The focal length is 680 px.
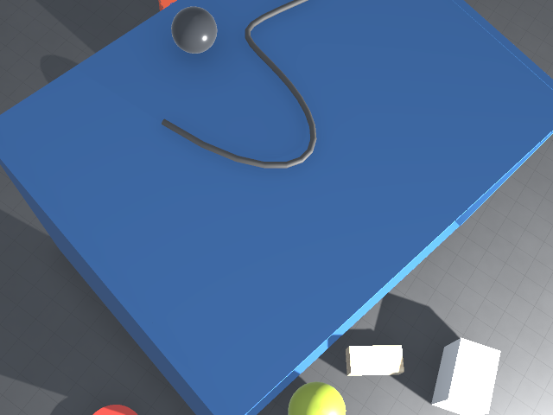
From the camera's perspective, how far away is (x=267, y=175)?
0.57m

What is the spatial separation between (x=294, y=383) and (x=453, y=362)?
19.2 centimetres

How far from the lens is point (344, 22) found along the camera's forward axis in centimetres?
63.2

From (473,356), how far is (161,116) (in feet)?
1.53

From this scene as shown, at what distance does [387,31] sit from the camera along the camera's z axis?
0.63 m

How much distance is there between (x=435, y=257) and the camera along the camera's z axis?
900 mm

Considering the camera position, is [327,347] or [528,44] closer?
[327,347]

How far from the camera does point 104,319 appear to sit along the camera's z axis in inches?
32.80

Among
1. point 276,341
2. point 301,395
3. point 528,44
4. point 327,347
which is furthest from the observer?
point 528,44

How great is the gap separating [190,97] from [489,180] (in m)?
0.27

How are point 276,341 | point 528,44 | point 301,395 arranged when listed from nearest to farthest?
point 276,341 → point 301,395 → point 528,44

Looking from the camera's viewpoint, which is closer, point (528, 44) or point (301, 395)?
point (301, 395)

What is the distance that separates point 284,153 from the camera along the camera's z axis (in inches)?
22.72

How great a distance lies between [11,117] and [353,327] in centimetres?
48.7

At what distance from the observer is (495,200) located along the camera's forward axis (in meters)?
0.94

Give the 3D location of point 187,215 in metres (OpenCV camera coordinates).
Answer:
(-0.072, 0.007, 0.549)

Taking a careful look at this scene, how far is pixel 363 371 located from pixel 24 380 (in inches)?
15.83

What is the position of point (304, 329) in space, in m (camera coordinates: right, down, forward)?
(0.022, 0.095, 0.523)

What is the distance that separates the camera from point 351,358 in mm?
816

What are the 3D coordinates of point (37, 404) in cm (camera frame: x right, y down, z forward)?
(-27.9, 23.0, 79.1)

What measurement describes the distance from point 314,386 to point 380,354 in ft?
0.33

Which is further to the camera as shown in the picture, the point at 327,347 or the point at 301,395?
the point at 327,347

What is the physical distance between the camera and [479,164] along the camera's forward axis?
589 millimetres
